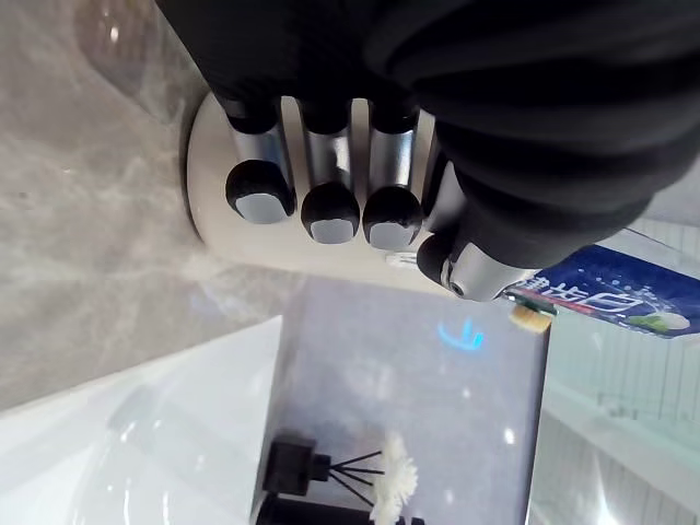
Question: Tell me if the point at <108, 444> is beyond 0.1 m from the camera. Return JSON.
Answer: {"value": true}

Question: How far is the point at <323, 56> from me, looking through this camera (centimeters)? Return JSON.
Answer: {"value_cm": 7.0}

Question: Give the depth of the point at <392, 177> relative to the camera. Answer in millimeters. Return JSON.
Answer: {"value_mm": 113}

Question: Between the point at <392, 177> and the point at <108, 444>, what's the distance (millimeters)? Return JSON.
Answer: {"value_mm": 261}

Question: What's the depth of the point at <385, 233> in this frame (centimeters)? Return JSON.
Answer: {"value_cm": 11.0}

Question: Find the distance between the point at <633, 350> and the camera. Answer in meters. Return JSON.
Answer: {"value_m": 0.366}

